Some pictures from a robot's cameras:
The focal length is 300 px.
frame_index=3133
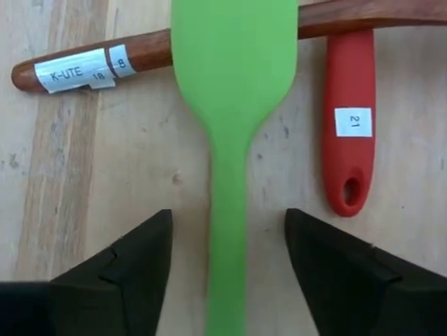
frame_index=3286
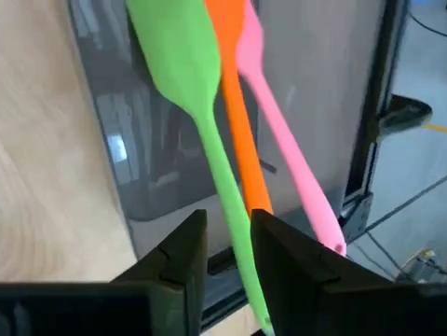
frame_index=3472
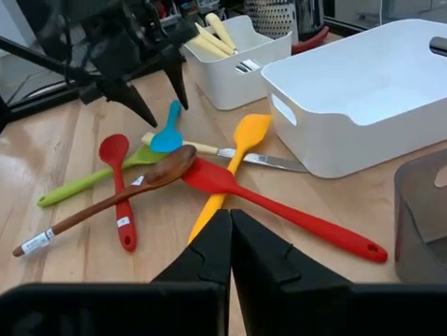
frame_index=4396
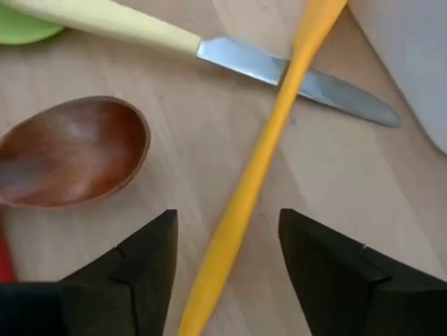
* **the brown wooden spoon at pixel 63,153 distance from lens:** 11.3 centimetres
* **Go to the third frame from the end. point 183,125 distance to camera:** 20.9 centimetres
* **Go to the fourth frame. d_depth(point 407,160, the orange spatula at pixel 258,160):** 2.1 centimetres
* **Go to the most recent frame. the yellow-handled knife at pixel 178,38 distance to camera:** 14.2 centimetres
